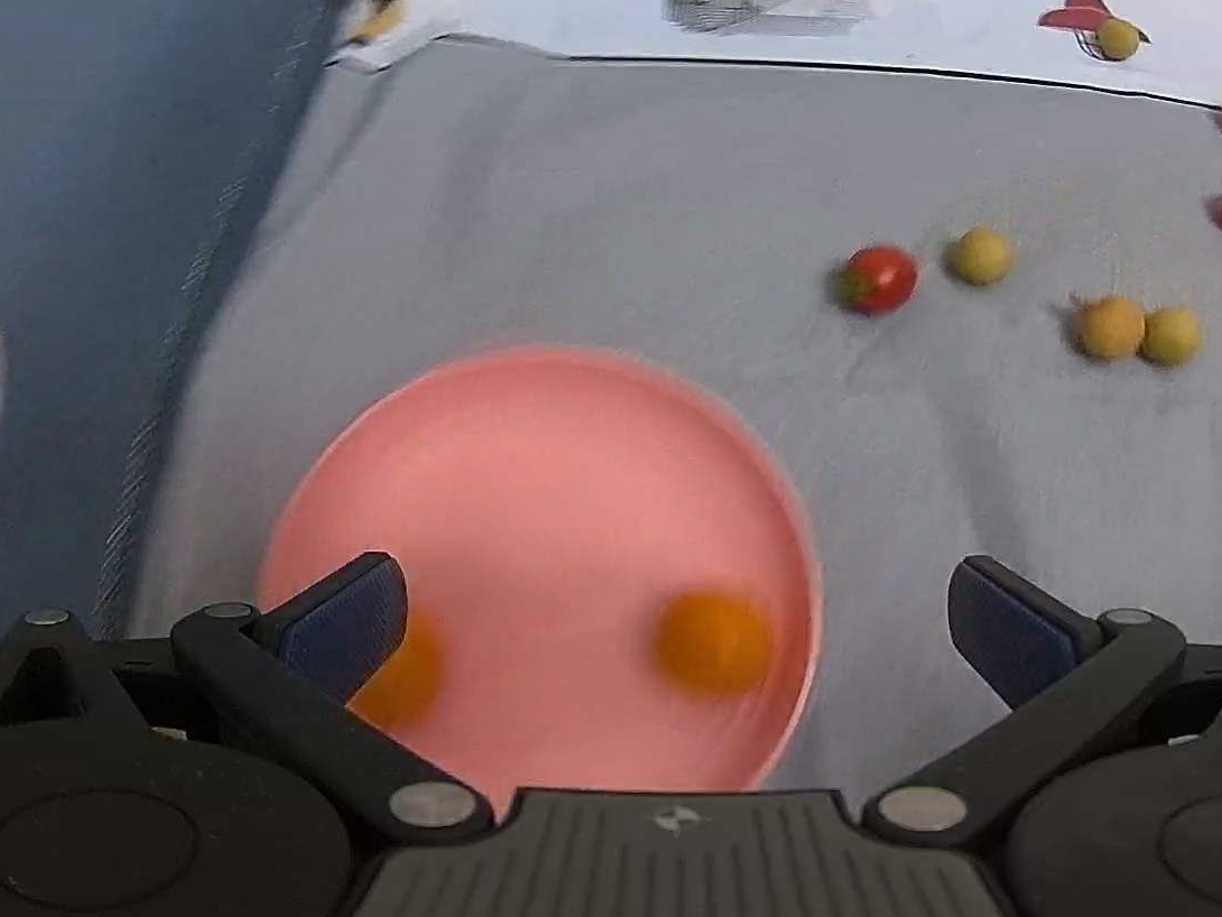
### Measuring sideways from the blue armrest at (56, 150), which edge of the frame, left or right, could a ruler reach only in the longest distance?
right

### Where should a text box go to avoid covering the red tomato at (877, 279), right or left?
left

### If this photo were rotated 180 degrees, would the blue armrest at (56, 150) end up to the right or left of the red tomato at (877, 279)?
right

